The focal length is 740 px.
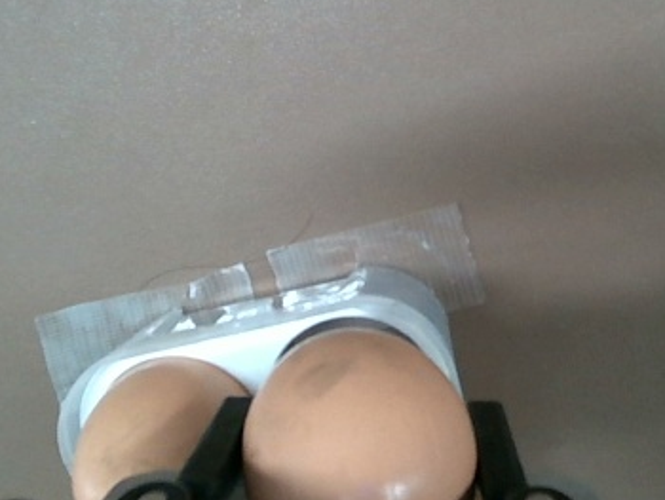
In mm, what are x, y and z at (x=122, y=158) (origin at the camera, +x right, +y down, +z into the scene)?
(-59, -26, 215)

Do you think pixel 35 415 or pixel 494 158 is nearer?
pixel 494 158

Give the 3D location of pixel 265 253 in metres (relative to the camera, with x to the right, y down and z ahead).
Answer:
(-0.019, 0.001, 0.216)

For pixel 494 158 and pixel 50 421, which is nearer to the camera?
pixel 494 158

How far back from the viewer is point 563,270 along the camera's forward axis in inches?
8.04

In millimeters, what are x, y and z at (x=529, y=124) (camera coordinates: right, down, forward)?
(54, -34, 195)

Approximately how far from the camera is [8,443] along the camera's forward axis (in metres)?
0.244

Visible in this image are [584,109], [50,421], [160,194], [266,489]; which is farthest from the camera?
[50,421]

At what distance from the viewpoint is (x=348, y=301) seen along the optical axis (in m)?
0.179

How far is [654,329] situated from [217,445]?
12.9 cm

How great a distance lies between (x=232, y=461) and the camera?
0.469 feet

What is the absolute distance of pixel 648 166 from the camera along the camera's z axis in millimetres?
193

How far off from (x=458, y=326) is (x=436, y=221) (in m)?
0.031

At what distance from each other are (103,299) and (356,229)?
3.07 inches

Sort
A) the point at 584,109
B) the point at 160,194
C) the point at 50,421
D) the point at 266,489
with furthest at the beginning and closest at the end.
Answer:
the point at 50,421 → the point at 160,194 → the point at 584,109 → the point at 266,489

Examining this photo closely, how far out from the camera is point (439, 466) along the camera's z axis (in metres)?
0.131

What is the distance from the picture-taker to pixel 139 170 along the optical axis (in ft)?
0.707

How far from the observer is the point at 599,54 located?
187 mm

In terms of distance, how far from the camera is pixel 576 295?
0.205m

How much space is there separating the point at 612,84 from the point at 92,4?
5.70 inches

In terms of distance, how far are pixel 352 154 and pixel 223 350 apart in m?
0.063

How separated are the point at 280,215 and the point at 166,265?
37 millimetres

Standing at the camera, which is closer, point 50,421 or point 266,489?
point 266,489
